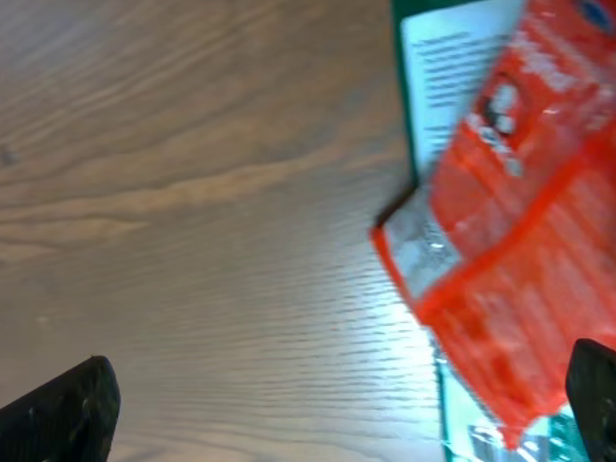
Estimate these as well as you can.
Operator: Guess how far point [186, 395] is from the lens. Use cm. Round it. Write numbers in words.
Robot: Thirty-four centimetres.
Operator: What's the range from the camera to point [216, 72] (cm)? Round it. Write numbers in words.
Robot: Twenty-four centimetres.
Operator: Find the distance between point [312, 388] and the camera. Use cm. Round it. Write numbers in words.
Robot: Twenty-eight centimetres.
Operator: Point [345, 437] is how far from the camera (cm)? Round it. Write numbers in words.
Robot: Twenty-eight centimetres.
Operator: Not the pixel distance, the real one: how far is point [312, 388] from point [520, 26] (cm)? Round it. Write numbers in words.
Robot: Twenty-three centimetres.
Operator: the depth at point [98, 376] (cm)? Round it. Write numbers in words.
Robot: Eight centimetres.
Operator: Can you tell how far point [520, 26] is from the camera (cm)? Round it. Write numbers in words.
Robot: Twelve centimetres.
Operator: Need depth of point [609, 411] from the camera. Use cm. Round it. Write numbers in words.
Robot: Seven centimetres.
